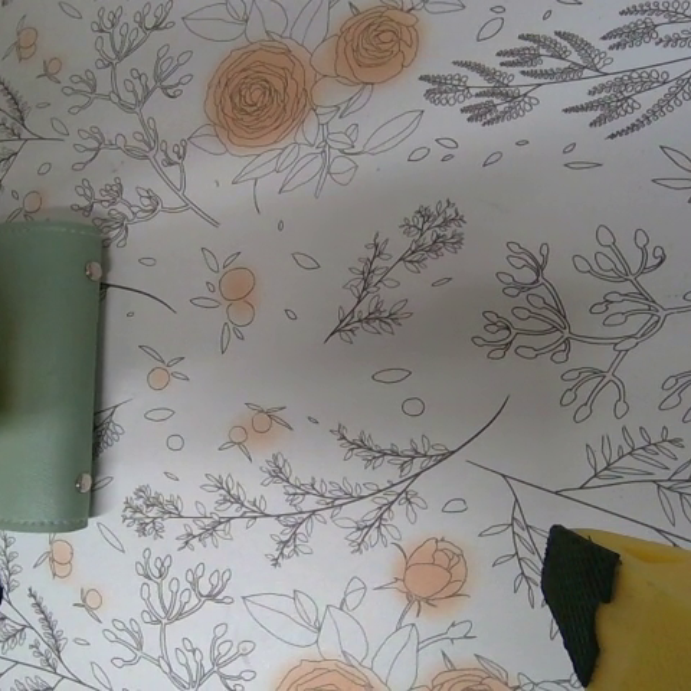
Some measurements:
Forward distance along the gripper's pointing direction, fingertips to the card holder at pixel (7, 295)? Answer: Around 114 millimetres to go.
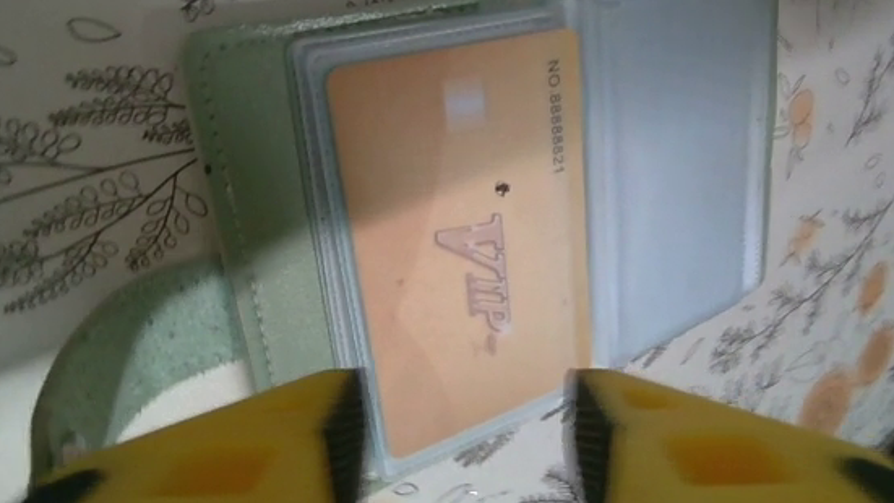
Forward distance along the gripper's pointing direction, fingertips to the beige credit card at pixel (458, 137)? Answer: Around 50 millimetres to go.
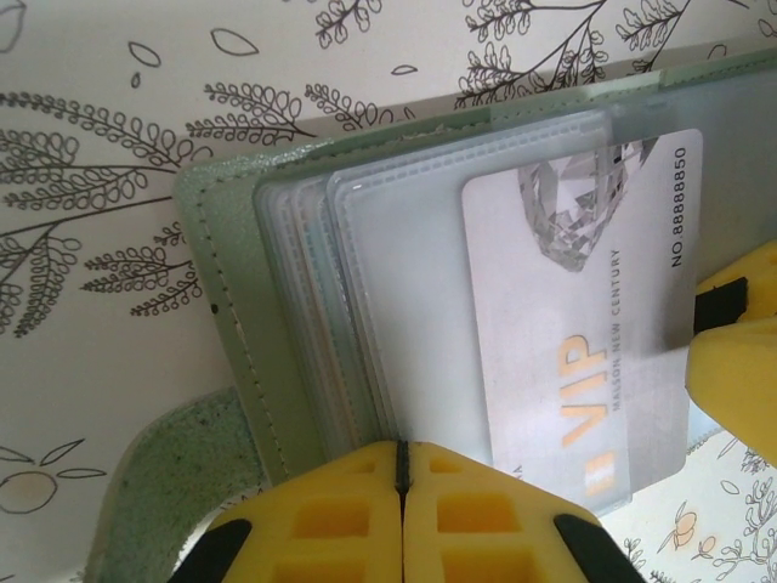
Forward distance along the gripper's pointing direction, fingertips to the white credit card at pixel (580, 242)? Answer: Around 14 millimetres to go.
